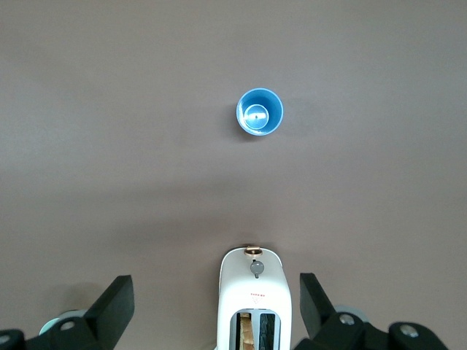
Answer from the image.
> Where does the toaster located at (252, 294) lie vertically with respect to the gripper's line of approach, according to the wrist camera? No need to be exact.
0.18 m down
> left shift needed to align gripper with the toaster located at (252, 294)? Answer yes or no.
No
